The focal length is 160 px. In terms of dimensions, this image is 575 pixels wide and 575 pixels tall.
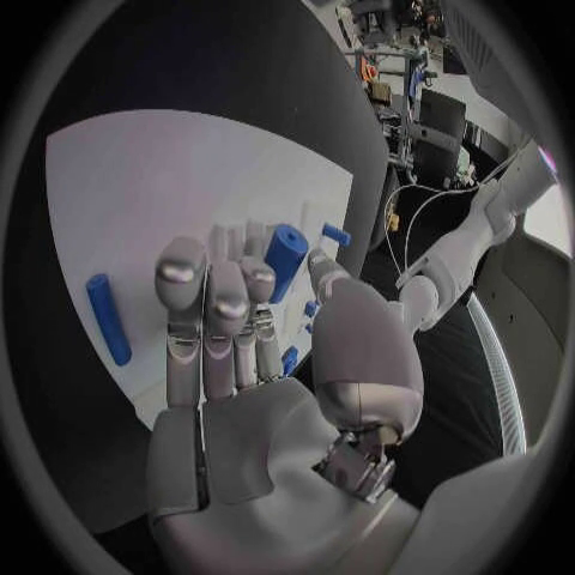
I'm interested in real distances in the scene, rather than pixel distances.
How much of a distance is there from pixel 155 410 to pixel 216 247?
0.518ft

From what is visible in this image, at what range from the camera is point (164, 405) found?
0.13 m

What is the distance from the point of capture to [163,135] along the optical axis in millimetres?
64

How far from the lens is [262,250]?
162mm

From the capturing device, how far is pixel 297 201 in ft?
0.57

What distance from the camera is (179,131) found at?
6.9 cm

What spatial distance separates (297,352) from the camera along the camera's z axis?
35.2 centimetres

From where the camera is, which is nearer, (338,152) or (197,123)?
(197,123)

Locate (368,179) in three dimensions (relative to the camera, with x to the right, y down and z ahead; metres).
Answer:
(0.224, -0.227, 0.353)

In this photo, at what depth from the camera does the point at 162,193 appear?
0.256 feet

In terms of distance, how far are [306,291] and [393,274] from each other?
224.6 centimetres

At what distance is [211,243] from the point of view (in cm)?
11.9

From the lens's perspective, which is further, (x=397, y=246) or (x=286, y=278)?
(x=397, y=246)

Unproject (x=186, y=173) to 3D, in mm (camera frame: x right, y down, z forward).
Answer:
(-63, -60, 84)

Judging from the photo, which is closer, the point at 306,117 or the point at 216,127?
the point at 216,127

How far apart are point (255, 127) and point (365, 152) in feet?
1.00

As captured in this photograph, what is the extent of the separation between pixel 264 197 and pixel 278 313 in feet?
0.44
